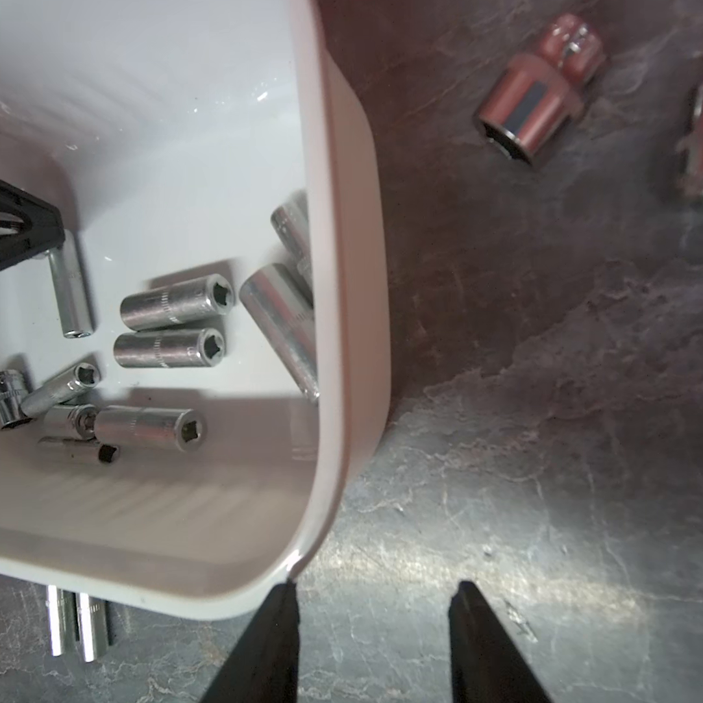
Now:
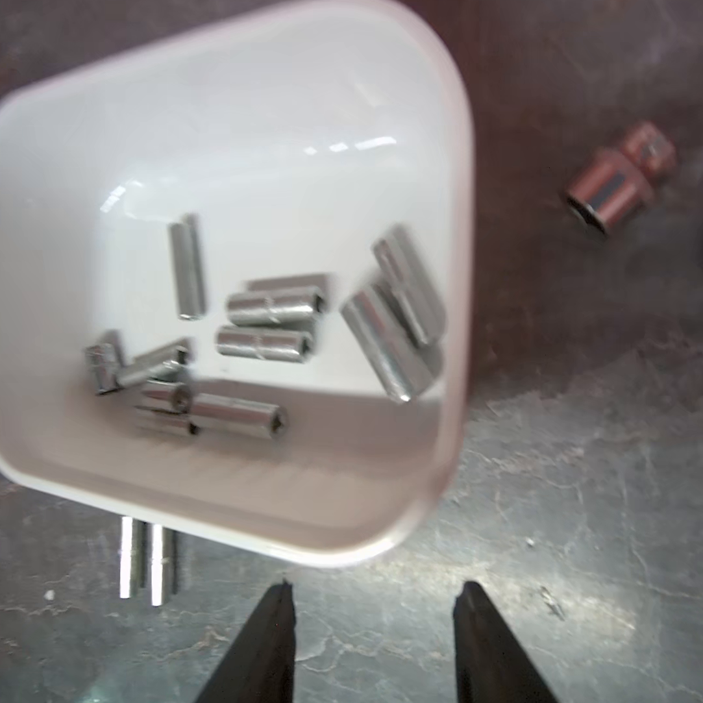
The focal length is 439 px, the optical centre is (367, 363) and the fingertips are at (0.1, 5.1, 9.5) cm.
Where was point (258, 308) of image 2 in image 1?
[154, 308]
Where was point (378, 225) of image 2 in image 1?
[278, 194]
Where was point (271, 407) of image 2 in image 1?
[181, 413]
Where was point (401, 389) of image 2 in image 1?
[312, 383]
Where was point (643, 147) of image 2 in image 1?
[563, 45]
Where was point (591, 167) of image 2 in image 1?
[505, 81]
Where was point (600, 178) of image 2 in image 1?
[515, 92]
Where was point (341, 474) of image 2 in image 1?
[266, 491]
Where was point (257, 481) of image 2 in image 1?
[169, 510]
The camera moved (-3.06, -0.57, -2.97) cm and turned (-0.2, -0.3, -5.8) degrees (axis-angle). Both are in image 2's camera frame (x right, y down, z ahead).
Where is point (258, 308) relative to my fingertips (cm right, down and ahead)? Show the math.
In image 1: (154, 308)
Lens distortion: small
Without the rotation = (154, 308) rotated by (0.2, 0.3, 5.8) degrees = (163, 285)
Shift in x = 163 − 258 = -95 px
Pixels from centre = 163 − 367 = -204 px
Depth = (focal length × move right − pixels from centre × move ahead) / shift = (439 × (-3.06) − (-204) × (-2.97)) / (-95) = (-1343.34 − 605.88) / (-95) = -1949.22 / (-95) = 20.5 cm
Right of the camera ≈ -5.1 cm
Down from the camera ≈ -2.4 cm
From the fingertips = (right, down, depth) − fingertips = (-5.1, -2.4, 20.5) − (0.1, 5.1, 9.5) = (-5.2, -7.5, 11.0) cm
Would closing now pinch that exact spot? no
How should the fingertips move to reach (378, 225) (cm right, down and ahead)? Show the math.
In image 1: (278, 194)
Lens distortion: small
Without the rotation = (278, 194) rotated by (0.2, 0.3, 5.8) degrees = (298, 184)
Shift in x = 298 − 378 = -80 px
Pixels from centre = 298 − 367 = -69 px
Depth = (focal length × move right − pixels from centre × move ahead) / shift = (439 × (-3.06) − (-69) × (-2.97)) / (-80) = (-1343.34 − 204.93) / (-80) = -1548.27 / (-80) = 19.4 cm
Right of the camera ≈ 0.5 cm
Down from the camera ≈ -5.7 cm
From the fingertips = (right, down, depth) − fingertips = (0.5, -5.7, 19.4) − (0.1, 5.1, 9.5) = (0.4, -10.8, 9.9) cm
Would closing now pinch that exact spot? no
